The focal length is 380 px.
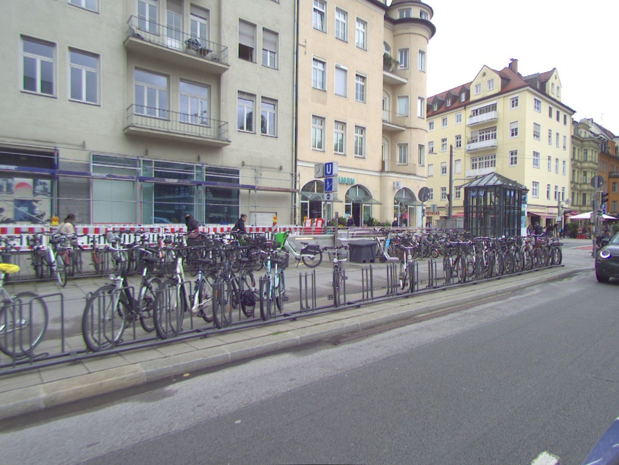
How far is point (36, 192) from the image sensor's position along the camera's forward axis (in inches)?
638

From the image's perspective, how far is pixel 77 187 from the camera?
17.1 m

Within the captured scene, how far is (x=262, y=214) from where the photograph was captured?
22914 millimetres

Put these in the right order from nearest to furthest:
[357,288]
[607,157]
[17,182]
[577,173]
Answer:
[357,288] → [17,182] → [577,173] → [607,157]

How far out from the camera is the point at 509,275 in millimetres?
10676

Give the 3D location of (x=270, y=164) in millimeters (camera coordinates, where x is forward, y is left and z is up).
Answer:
(23145, 2345, 3955)

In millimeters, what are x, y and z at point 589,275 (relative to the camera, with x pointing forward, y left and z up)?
(11355, -8450, -1240)

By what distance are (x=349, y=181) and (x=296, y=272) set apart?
17229 millimetres

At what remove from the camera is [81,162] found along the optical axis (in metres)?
17.1

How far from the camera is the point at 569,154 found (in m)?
54.4

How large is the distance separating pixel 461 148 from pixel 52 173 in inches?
2008

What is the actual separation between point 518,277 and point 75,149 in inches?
702

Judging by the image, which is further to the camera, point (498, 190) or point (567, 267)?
point (498, 190)

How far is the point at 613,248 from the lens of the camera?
33.4ft

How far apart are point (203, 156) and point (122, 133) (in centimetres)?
396

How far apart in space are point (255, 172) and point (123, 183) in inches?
276

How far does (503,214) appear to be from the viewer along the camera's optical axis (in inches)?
789

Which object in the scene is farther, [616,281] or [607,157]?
[607,157]

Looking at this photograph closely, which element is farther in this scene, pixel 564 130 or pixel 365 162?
pixel 564 130

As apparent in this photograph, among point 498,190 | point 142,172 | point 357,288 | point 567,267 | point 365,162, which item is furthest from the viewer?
point 365,162

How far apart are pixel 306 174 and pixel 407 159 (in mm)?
10668

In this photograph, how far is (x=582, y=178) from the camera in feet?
191

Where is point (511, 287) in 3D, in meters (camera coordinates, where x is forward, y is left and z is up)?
(8.81, -4.70, -1.24)
